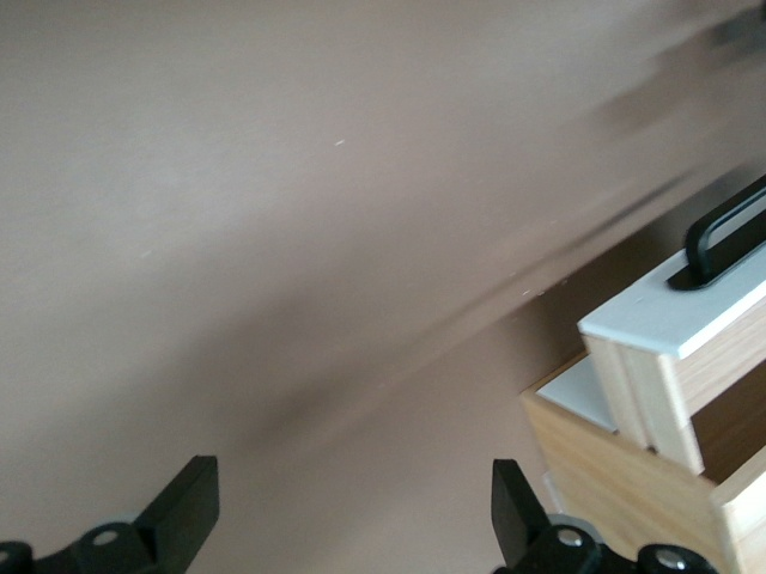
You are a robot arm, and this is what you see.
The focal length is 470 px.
- required lateral move for the black handle at column 709, row 262: Right.
